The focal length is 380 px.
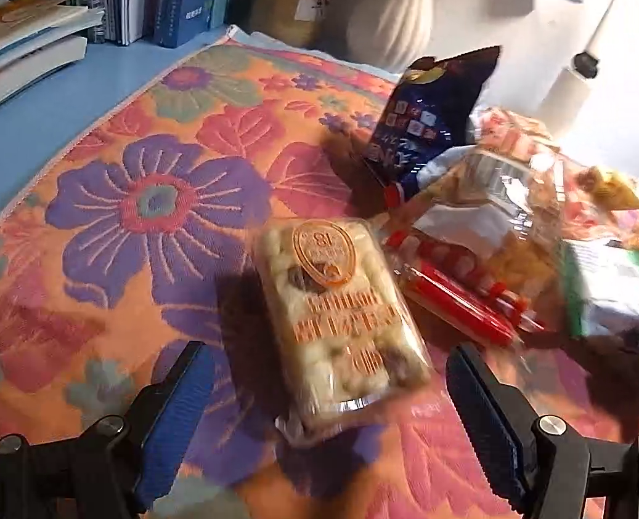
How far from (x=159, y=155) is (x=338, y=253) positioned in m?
0.13

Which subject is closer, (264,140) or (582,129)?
(264,140)

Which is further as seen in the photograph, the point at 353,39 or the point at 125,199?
the point at 353,39

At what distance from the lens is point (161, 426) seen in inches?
2.97

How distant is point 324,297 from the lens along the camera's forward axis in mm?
129

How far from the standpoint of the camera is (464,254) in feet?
0.58

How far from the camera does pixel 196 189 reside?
0.19 meters

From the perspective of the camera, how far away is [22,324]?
11.7cm

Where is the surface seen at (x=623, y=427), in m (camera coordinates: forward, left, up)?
(0.161, -0.186, -0.106)

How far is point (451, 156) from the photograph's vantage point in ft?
0.61

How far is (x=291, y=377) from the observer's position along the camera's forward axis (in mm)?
116

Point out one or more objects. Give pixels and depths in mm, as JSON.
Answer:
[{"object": "floral cloth", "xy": [126, 207], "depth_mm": 167}, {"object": "red stick pack", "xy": [458, 300], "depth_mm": 163}, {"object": "dark blue bag", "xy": [427, 121], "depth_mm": 191}, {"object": "green-white pack", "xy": [612, 293], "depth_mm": 157}]

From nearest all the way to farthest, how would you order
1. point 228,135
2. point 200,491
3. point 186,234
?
1. point 200,491
2. point 186,234
3. point 228,135

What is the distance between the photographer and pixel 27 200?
0.15 metres

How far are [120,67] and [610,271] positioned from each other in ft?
1.35

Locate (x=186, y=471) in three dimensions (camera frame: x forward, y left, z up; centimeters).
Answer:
(10.7, 4.5, -7.1)

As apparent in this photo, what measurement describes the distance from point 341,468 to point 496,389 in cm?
6.7

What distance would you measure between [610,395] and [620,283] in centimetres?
7.5
